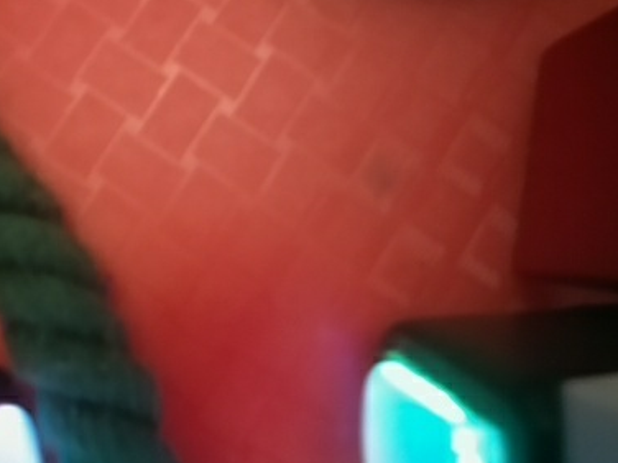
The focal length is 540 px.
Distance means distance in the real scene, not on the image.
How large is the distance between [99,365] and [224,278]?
1.8 cm

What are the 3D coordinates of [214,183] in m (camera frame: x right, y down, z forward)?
(-0.011, -0.006, 0.065)

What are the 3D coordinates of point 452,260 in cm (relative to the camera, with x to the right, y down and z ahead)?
(1.7, 0.3, 7.0)

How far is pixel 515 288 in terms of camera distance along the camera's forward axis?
0.071 metres

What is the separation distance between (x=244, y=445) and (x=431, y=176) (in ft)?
0.130

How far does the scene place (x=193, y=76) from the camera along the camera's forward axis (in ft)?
0.212

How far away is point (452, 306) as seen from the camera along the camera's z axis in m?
0.070

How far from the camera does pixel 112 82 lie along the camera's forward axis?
2.47 inches

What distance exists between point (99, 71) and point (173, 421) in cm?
4.3

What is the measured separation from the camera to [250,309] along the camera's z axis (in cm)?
6.5

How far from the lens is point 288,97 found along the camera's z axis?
67mm

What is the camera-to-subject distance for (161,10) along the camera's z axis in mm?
64

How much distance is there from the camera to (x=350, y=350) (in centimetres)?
6.7

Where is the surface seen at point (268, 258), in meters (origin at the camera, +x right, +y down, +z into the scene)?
(-0.005, 0.003, 0.066)

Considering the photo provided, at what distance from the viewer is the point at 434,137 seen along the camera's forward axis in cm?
7.0

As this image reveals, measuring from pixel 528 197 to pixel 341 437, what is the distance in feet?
0.121

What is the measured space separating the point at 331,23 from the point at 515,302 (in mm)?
41

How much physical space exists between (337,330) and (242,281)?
1.3 centimetres
